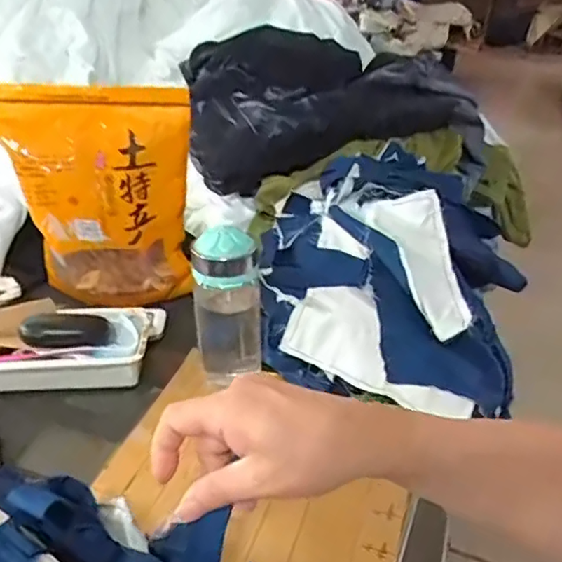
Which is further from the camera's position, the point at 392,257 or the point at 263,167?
the point at 263,167

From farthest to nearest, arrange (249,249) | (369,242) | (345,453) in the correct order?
(369,242) → (249,249) → (345,453)

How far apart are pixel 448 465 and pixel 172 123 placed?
1.449 feet

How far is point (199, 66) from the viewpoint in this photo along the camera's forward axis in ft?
3.166

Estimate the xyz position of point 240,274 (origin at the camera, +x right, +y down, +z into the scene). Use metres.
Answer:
(-0.039, -0.006, 0.547)

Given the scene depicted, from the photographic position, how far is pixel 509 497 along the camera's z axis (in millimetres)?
332

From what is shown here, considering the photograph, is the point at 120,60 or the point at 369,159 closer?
the point at 369,159

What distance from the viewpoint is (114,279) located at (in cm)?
73.7

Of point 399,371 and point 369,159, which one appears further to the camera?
point 369,159

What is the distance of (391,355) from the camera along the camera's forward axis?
550 mm

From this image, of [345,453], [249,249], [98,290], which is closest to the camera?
[345,453]

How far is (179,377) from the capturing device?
595 millimetres

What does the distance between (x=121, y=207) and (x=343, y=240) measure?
255 mm

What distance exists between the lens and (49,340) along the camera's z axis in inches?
24.32

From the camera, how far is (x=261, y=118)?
0.841 m

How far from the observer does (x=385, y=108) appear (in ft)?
3.157

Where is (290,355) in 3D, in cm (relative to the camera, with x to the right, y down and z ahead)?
(1.0, 7.5, 56.7)

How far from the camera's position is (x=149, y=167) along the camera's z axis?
624 mm

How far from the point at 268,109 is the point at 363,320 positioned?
0.410 meters

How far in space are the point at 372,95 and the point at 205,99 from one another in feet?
0.920

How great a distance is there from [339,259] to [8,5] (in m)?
0.742

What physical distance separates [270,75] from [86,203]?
1.575 ft

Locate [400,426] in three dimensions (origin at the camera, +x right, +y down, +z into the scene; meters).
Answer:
(0.067, 0.082, 0.317)
